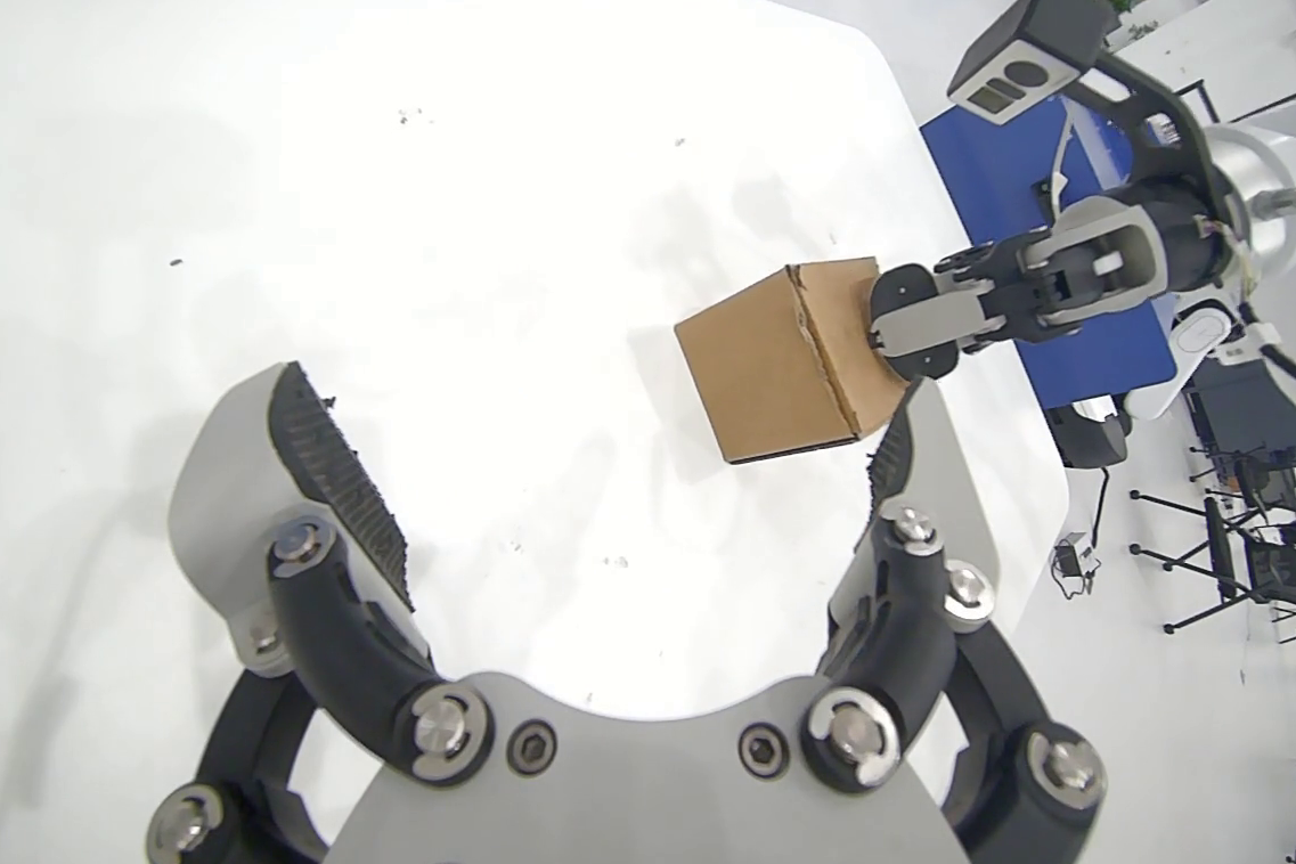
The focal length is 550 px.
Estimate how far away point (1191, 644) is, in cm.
307.9
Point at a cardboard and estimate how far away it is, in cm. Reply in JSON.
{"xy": [783, 366], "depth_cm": 26.1}
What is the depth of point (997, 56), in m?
0.221
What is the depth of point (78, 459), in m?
0.144
